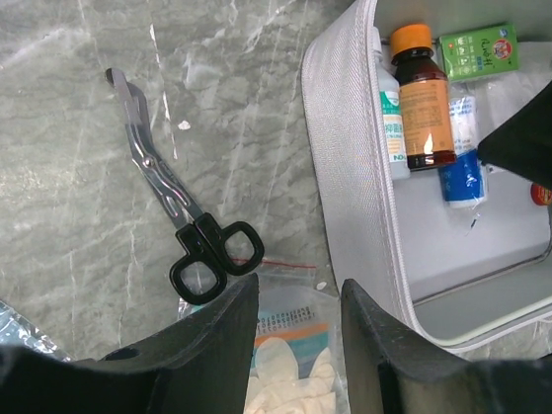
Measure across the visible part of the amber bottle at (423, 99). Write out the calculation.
Actual size ≈ 9.9 cm
Opposite edges: (412, 24), (434, 167)
Size in pixels = √((434 − 412)² + (167 − 24)²) = 145 px
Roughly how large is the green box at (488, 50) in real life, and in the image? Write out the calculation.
Actual size ≈ 5.7 cm
Opposite edges: (443, 59), (516, 46)
Size in pixels = √((516 − 443)² + (59 − 46)²) = 74 px
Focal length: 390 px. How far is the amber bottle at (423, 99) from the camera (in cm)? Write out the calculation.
Distance from the camera = focal length × actual size ÷ size in pixels = 390 × 9.9 ÷ 145 = 26.6 cm
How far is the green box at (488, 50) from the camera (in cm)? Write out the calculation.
Distance from the camera = focal length × actual size ÷ size in pixels = 390 × 5.7 ÷ 74 = 30.0 cm
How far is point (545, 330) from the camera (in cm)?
39.7
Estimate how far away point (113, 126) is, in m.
0.223
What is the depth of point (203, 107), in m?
0.245
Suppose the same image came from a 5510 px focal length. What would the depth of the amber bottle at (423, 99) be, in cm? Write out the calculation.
Distance from the camera = focal length × actual size ÷ size in pixels = 5510 × 9.9 ÷ 145 = 376.2 cm
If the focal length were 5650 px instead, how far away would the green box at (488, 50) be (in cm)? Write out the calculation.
Distance from the camera = focal length × actual size ÷ size in pixels = 5650 × 5.7 ÷ 74 = 435.2 cm
